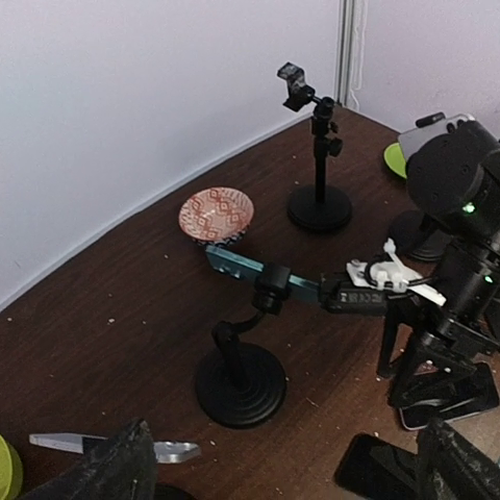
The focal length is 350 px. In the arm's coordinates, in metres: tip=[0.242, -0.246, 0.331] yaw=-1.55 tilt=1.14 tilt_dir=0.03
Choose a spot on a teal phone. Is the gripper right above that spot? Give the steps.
Teal phone: at (236, 263)
Where the gripper would land: (290, 494)
Offset right in the image ≈ -0.047 m
Offset up in the image ≈ 0.186 m
Image right, in the arm's axes = (cos(yaw), sin(yaw)) = (cos(-1.55), sin(-1.55)) = (0.021, -1.000)
Image up, in the arm's axes = (-sin(yaw), cos(yaw)) = (1.000, 0.021)
Move = offset right × image right + offset up × image up = -0.047 × (0.021, -1.000) + 0.186 × (1.000, 0.021) = (0.185, 0.051) m
Goal = tip + move = (0.242, -0.246) + (0.185, 0.051) = (0.427, -0.195) m
Length of the move = √(0.185² + 0.051²) = 0.192 m
Lined up (within 0.02 m)? 0.192 ≥ 0.02, so no
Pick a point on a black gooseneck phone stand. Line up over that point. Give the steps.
Black gooseneck phone stand: at (242, 385)
Where the gripper would land: (290, 494)
Offset right in the image ≈ -0.055 m
Offset up in the image ≈ 0.123 m
Image right, in the arm's axes = (cos(yaw), sin(yaw)) = (cos(-1.55), sin(-1.55)) = (0.021, -1.000)
Image up, in the arm's axes = (-sin(yaw), cos(yaw)) = (1.000, 0.021)
Move = offset right × image right + offset up × image up = -0.055 × (0.021, -1.000) + 0.123 × (1.000, 0.021) = (0.122, 0.058) m
Goal = tip + move = (0.242, -0.246) + (0.122, 0.058) = (0.364, -0.188) m
Length of the move = √(0.122² + 0.058²) = 0.135 m
Lined up already (within 0.02 m)? 0.135 ≥ 0.02, so no
